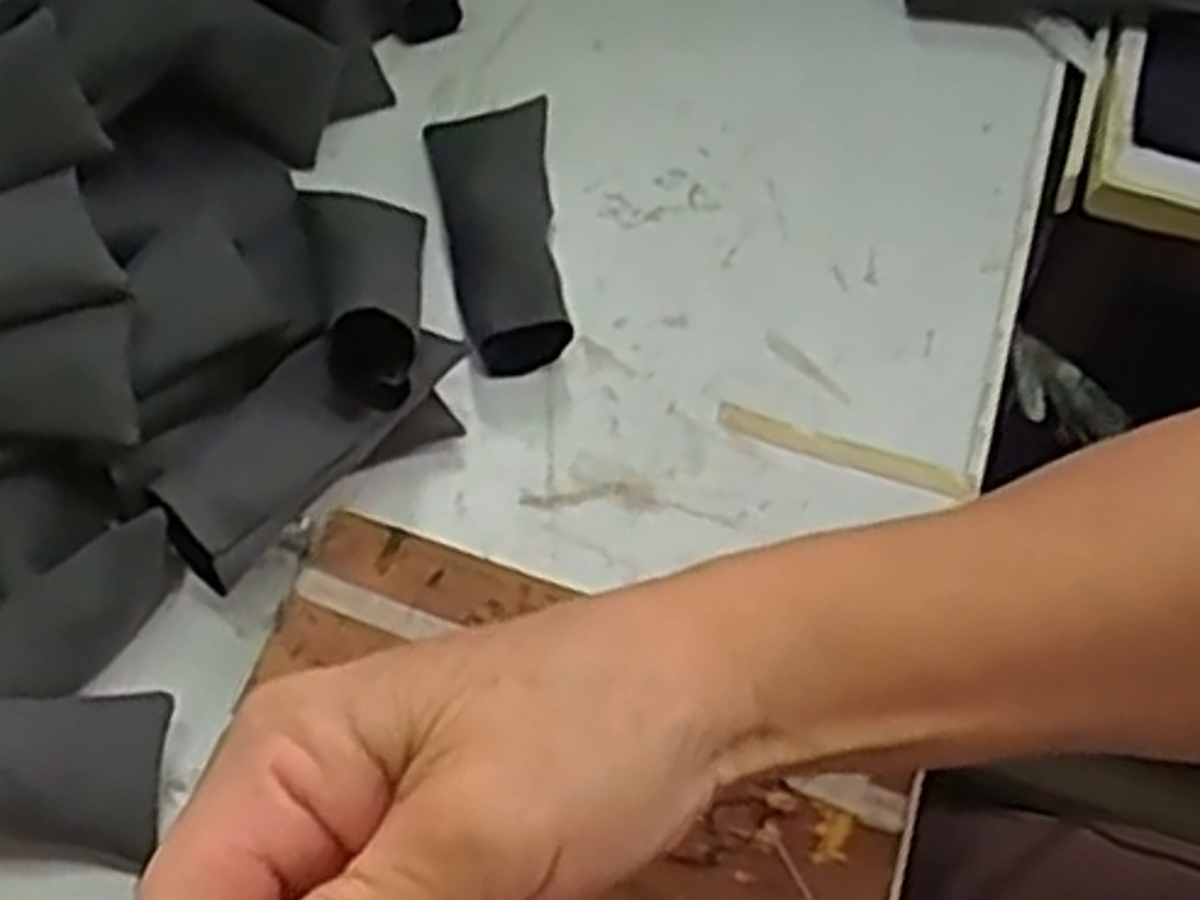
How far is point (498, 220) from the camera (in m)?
0.477
